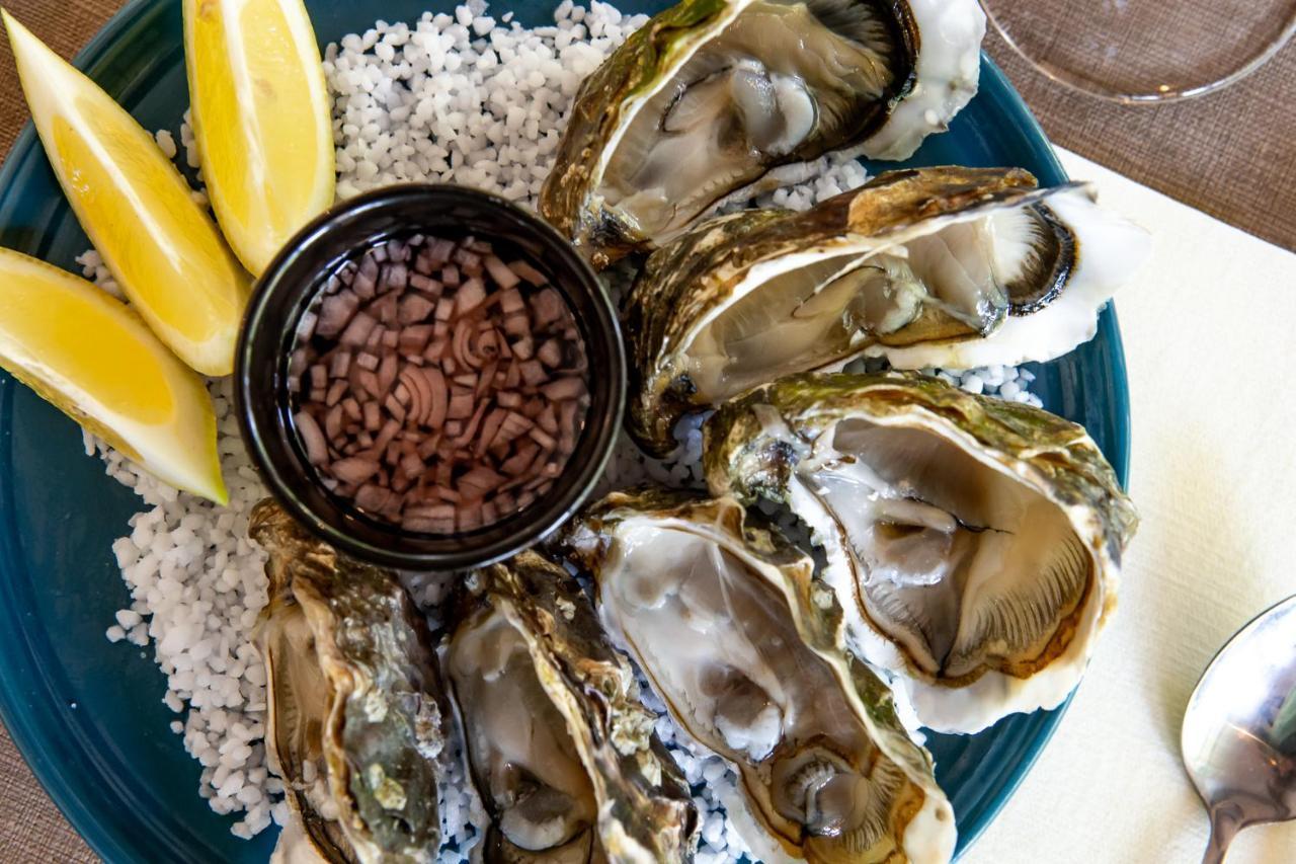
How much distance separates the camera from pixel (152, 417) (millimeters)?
330 mm
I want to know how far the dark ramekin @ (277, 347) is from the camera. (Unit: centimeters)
30.9 cm
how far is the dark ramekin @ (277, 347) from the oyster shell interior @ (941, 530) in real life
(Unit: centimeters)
12.7 cm
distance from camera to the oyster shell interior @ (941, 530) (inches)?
13.3 in
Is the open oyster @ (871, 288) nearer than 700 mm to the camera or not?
yep
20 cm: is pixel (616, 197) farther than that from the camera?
yep
